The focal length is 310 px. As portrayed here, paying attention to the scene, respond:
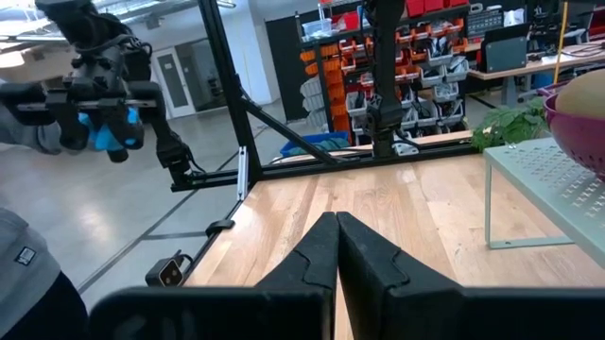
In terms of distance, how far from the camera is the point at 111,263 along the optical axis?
87.15 inches

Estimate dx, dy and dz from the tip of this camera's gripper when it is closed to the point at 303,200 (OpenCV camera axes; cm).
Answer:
(-1.2, 4.4, 60.3)

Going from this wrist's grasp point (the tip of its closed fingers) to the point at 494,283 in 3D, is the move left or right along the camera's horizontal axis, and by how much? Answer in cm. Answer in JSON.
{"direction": "right", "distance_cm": 22.8}

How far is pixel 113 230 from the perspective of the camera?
2709 millimetres

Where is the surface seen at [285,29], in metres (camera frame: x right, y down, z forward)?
(-0.290, -2.139, 4.547)

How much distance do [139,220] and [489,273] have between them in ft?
9.782

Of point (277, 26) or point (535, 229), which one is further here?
point (277, 26)

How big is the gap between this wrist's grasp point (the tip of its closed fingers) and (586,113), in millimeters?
244

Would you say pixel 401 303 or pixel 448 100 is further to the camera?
pixel 448 100

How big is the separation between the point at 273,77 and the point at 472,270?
4.951 metres

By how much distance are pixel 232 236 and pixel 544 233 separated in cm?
53.1

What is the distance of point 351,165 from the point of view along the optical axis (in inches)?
32.26

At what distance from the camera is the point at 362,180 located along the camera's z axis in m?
0.747

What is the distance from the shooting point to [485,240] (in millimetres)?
458

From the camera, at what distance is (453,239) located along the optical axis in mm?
476

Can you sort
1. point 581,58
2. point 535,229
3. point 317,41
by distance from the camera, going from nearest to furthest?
1. point 535,229
2. point 581,58
3. point 317,41

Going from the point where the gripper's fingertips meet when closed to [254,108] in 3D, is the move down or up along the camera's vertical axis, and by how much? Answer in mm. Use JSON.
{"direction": "up", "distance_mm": 190}

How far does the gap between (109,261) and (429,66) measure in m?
2.786

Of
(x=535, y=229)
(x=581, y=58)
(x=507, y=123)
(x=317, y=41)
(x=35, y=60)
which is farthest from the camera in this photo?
(x=35, y=60)

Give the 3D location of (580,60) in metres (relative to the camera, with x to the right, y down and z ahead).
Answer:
(1.838, -0.751, 2.027)

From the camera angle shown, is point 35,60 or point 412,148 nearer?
point 412,148

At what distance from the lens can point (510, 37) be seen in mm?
2086

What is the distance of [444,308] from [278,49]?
16.407ft

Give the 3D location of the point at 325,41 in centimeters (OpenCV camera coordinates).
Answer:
(19.0, -119.5, 275.9)

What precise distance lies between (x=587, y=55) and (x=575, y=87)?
8.721ft

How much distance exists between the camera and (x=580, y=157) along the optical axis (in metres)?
0.249

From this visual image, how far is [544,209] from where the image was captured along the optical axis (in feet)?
0.857
